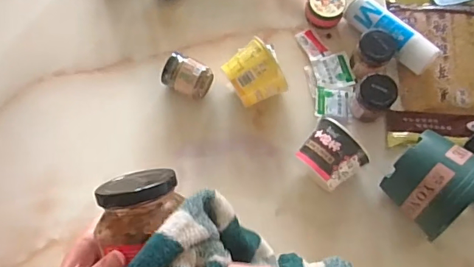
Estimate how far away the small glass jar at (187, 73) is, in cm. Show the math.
Edge pixels: (162, 67), (210, 87)
Real span ≈ 8.6 cm
Apparent span = √((210 − 162)² + (87 − 67)²) = 52 px
Focal length ≈ 460 px
Depth = focal length × real span ÷ apparent span = 460 × 8.6 ÷ 52 = 76.1 cm
